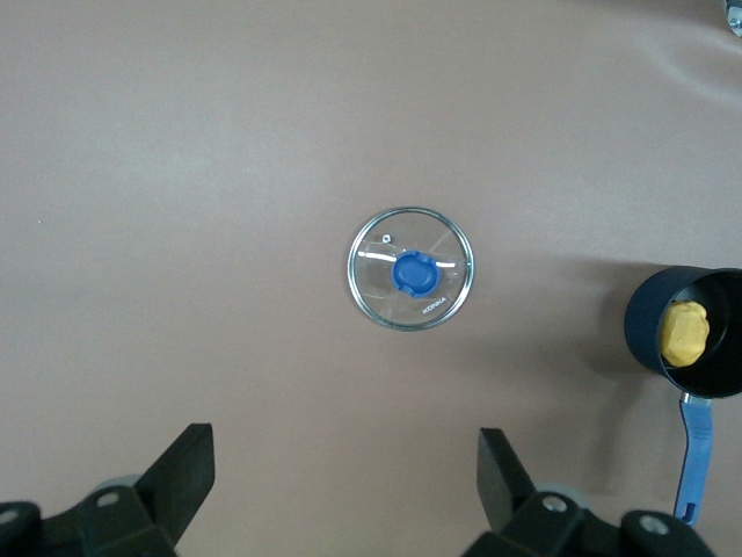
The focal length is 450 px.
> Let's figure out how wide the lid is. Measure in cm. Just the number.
17.4
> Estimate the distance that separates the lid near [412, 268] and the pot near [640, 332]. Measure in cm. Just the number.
32.5
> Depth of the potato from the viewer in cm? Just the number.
59.9
